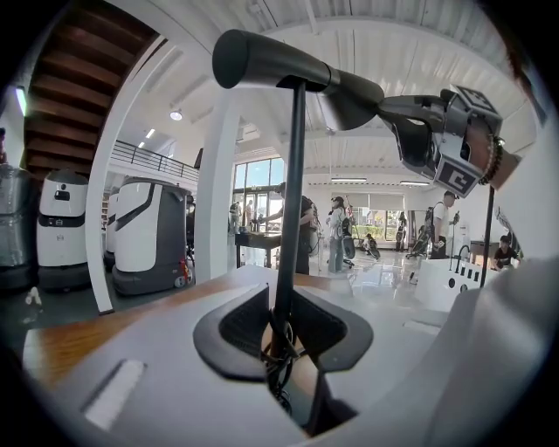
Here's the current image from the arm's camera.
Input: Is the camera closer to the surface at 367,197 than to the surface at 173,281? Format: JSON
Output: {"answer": false}
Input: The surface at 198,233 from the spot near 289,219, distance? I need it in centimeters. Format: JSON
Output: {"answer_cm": 122.9}
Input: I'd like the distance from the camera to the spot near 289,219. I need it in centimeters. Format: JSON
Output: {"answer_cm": 9.6}
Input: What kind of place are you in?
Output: I'm in a bright, open indoor space with white walls and large windows, like a workshop or showroom.
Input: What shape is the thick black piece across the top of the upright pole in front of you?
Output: It's roughly cylindrical, with a rounded end and a narrower section along its length.
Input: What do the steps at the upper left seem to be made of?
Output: They seem to be made of brown wood.
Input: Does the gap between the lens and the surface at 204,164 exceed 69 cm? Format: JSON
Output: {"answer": true}
